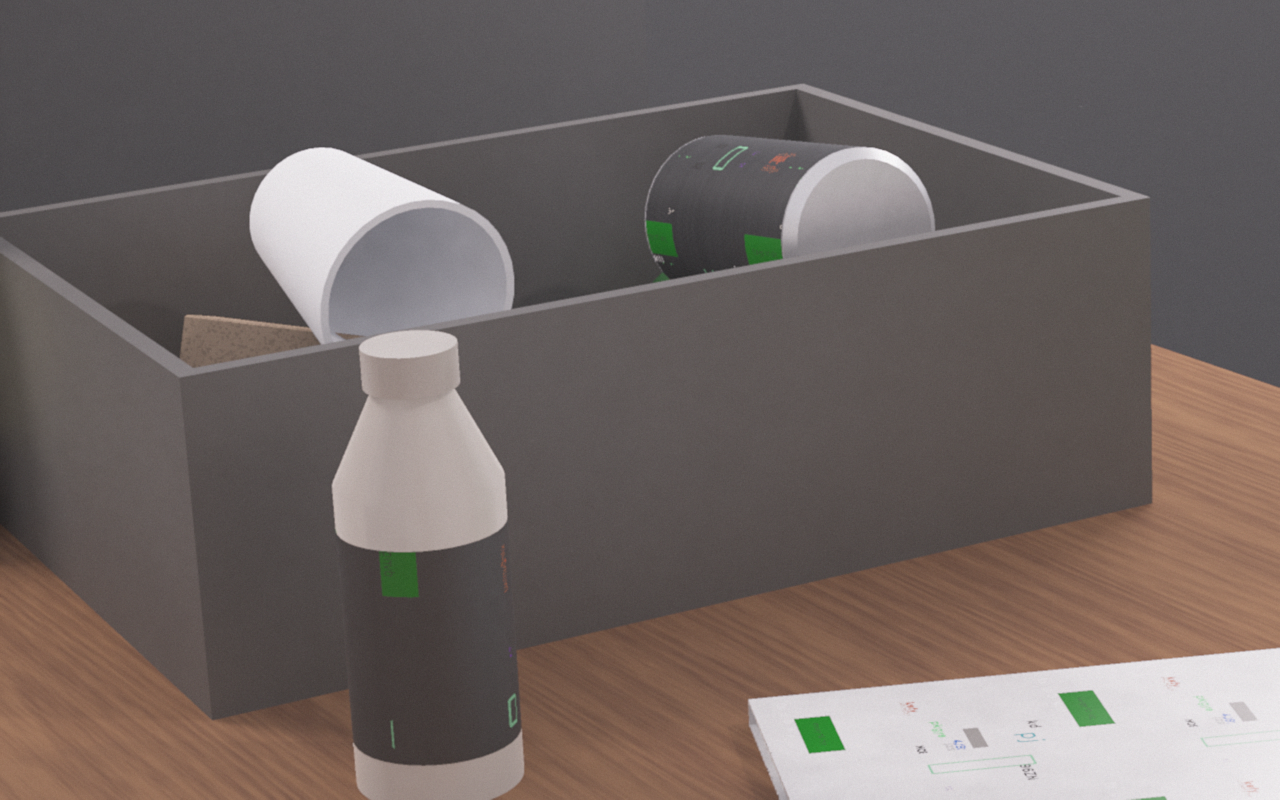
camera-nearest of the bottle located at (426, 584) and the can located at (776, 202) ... the bottle
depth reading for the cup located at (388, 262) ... 1.31m
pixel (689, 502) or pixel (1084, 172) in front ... pixel (689, 502)
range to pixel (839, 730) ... 1.08m
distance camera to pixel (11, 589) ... 1.28m
